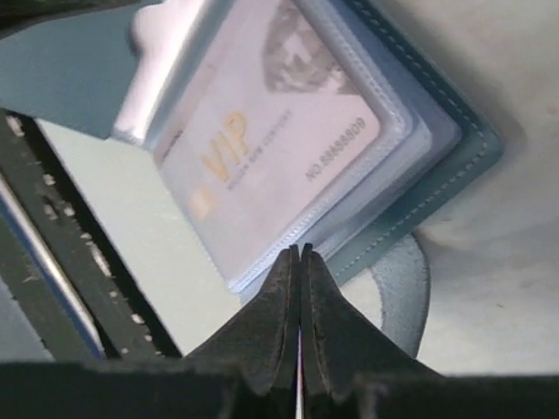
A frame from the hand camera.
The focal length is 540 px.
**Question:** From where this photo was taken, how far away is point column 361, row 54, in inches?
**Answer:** 4.9 inches

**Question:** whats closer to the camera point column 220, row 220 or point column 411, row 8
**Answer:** Point column 411, row 8

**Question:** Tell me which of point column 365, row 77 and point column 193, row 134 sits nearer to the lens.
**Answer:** Point column 365, row 77

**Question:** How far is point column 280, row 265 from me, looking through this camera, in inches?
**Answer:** 5.1 inches

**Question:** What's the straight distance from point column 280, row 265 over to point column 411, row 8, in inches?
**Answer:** 2.8 inches

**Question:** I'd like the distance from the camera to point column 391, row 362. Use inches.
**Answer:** 3.0 inches

